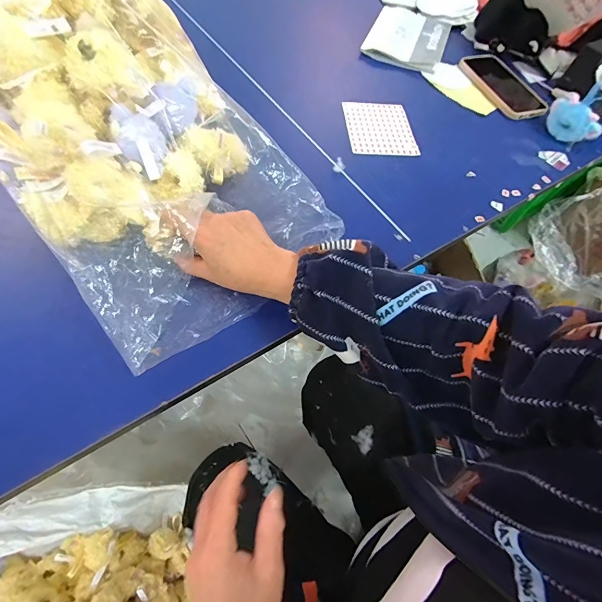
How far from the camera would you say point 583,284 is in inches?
30.27

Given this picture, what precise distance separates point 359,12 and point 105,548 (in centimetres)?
110.7

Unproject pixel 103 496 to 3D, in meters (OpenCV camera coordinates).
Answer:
(-0.326, 0.322, 0.548)

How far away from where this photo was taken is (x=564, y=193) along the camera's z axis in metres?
1.07

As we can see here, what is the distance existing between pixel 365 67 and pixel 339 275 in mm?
495

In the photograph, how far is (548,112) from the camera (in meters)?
0.58

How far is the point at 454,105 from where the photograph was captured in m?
0.59

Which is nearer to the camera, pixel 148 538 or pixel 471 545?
pixel 471 545

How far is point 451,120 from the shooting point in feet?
1.82

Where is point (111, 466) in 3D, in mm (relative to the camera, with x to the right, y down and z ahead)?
(-344, 299, 605)

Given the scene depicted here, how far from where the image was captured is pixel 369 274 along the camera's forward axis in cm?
30.0

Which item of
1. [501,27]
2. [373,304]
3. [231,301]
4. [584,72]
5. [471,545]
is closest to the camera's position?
[471,545]

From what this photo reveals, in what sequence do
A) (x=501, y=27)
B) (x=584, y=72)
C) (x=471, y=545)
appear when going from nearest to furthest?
(x=471, y=545), (x=584, y=72), (x=501, y=27)

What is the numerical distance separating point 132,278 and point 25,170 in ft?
0.43

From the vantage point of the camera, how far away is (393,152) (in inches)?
20.22

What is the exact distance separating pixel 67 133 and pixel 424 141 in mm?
457

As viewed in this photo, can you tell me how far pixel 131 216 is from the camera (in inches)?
13.73

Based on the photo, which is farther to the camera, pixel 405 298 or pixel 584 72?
pixel 584 72

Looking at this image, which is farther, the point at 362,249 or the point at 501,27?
the point at 501,27

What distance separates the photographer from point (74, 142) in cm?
28.7

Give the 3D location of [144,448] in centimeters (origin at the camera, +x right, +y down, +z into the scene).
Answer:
(-31.6, 29.7, 67.4)

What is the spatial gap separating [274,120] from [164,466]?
0.67 meters

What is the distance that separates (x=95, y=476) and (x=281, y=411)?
339 millimetres
